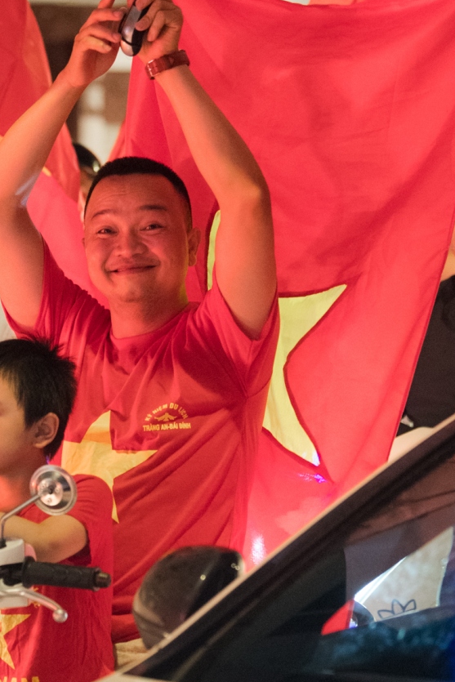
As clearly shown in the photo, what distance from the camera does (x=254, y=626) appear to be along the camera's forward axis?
2126mm

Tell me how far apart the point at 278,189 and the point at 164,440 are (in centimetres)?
103

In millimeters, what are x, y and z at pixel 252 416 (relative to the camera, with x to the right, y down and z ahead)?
(56, 167, 3246)

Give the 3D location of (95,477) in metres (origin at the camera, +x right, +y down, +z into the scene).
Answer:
(-0.27, 0.28, 2.94)

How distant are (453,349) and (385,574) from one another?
209 centimetres

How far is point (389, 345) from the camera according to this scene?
3.73 metres

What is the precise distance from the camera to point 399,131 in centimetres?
384

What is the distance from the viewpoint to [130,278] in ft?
10.4

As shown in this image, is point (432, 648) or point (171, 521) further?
point (171, 521)

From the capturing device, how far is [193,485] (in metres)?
3.09

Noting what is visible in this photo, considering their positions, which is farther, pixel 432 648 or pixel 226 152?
pixel 226 152

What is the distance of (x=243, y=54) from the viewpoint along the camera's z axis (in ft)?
13.0

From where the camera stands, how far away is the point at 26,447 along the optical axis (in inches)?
117

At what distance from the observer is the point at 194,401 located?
3081 mm

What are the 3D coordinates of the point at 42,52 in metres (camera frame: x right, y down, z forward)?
(-0.67, -1.05, 5.21)

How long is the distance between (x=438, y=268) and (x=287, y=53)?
0.74 m

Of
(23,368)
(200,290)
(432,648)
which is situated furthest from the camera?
(200,290)

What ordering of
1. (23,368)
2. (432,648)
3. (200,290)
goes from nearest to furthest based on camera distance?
(432,648) < (23,368) < (200,290)

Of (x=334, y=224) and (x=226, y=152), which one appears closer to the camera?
(x=226, y=152)

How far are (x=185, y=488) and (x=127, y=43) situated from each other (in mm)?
977

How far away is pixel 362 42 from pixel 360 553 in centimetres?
200

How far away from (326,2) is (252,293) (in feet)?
7.26

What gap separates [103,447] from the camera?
307cm
